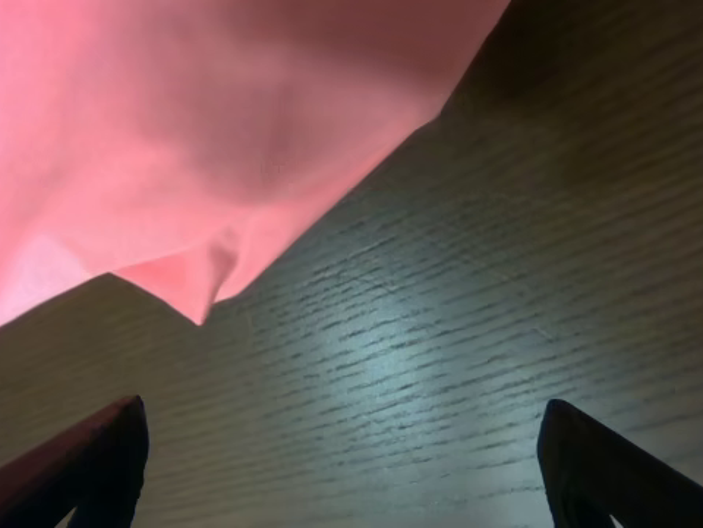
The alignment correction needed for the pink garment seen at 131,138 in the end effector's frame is 66 mm left and 45 mm up.
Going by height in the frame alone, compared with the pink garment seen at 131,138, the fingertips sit lower.
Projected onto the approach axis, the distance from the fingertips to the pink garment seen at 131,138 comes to 76 mm.
